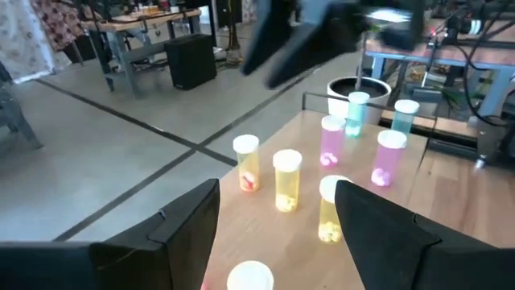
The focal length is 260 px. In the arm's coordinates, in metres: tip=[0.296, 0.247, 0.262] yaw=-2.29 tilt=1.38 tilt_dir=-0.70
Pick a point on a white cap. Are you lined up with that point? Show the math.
White cap: at (250, 275)
Going straight down, the gripper lands: below the picture
Offset right in the picture ≈ -0.019 m
Offset up in the picture ≈ 0.006 m
Picture right, in the arm's axes = (cos(yaw), sin(yaw)) = (cos(-2.29), sin(-2.29)) = (-0.659, -0.752)
Picture up, in the arm's axes = (-sin(yaw), cos(yaw)) = (0.752, -0.659)
Move = offset right × picture right + offset up × picture up = -0.019 × (-0.659, -0.752) + 0.006 × (0.752, -0.659) = (0.017, 0.010) m
New position = tip + move = (0.296, 0.247) + (0.017, 0.010) = (0.313, 0.257) m
Length of the move = √(0.017² + 0.010²) = 0.01972 m
Lined up (within 0.02 m)? 0.01972 < 0.02, so yes
